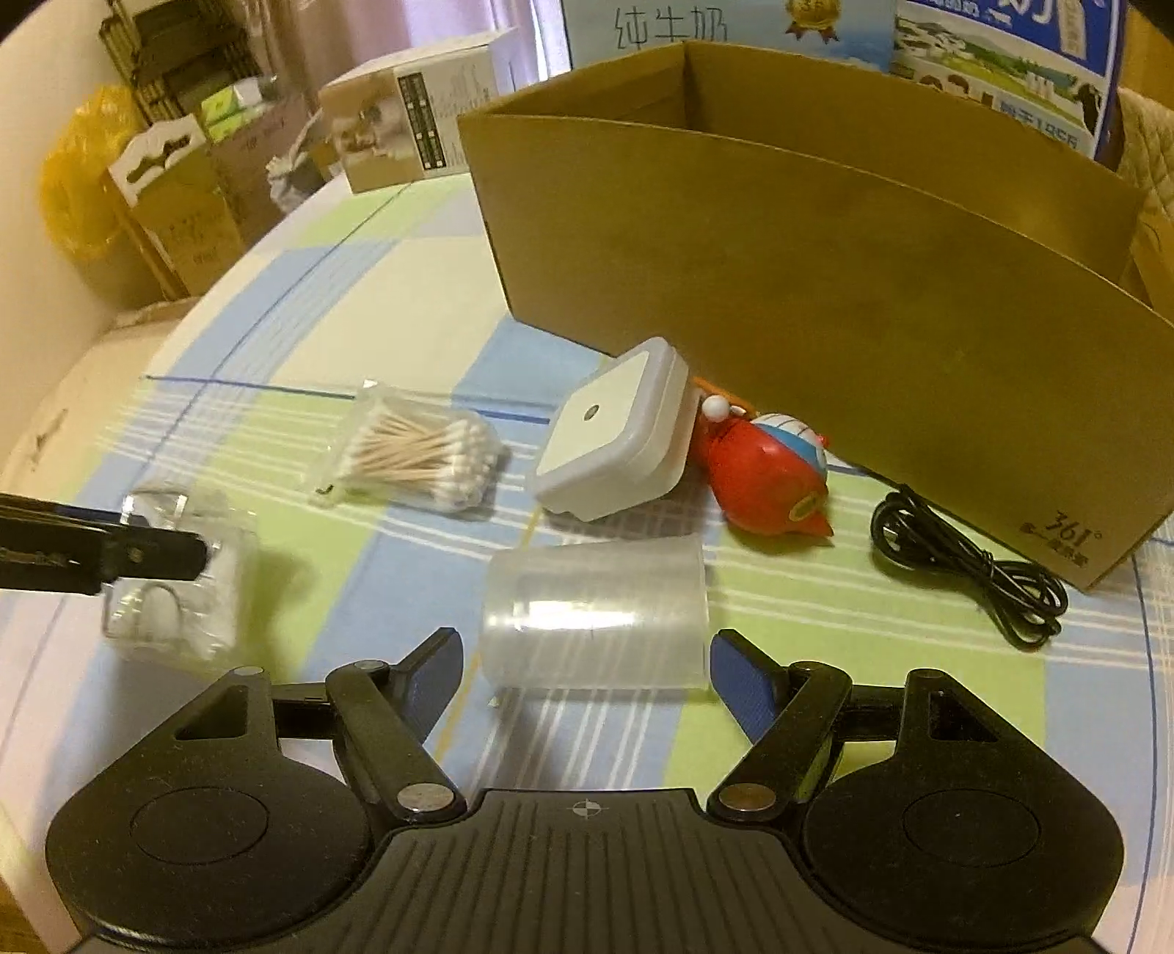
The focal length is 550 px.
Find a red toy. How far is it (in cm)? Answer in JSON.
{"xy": [771, 470], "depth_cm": 18.0}
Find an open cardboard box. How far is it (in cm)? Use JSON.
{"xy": [807, 293], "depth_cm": 17.2}
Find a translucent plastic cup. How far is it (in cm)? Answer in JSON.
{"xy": [599, 609], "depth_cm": 16.1}
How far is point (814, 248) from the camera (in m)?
0.156
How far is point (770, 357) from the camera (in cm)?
20.6
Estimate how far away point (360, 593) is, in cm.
21.7
